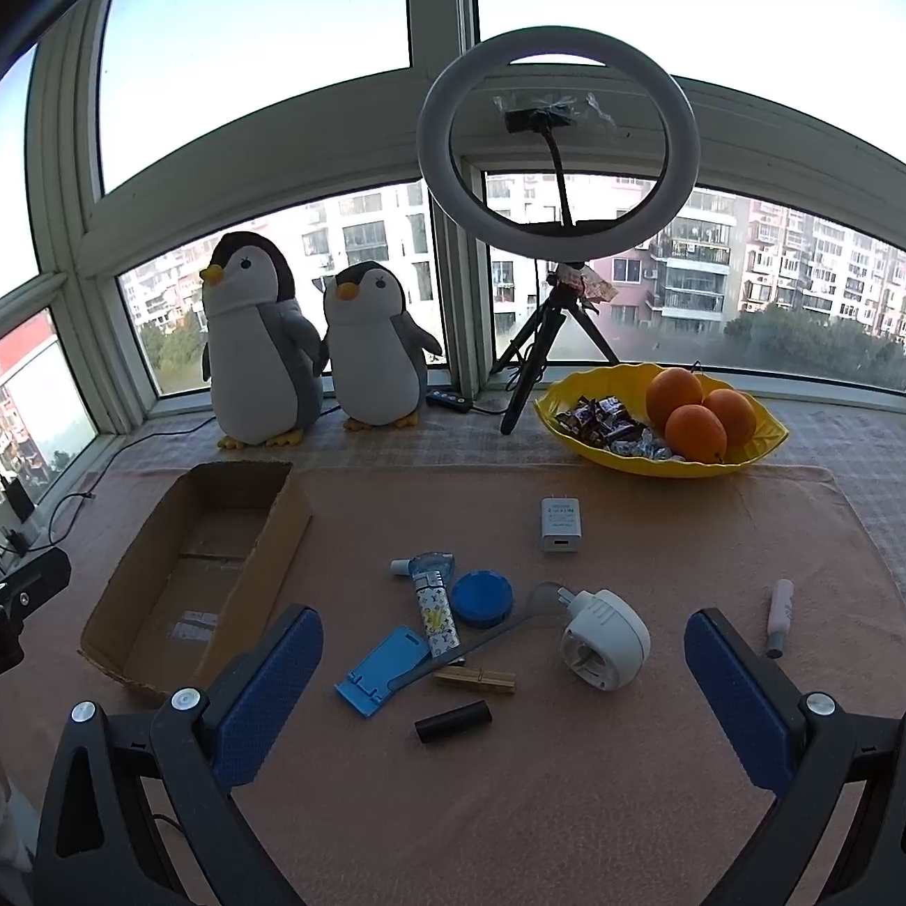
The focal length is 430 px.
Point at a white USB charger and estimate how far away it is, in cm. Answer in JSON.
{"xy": [559, 511], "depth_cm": 38.9}
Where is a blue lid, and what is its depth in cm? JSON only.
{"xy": [482, 596], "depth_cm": 33.4}
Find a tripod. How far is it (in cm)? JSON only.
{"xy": [548, 319], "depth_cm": 47.0}
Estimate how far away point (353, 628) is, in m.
0.327
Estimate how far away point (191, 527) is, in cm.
40.5
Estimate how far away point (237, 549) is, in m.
0.388
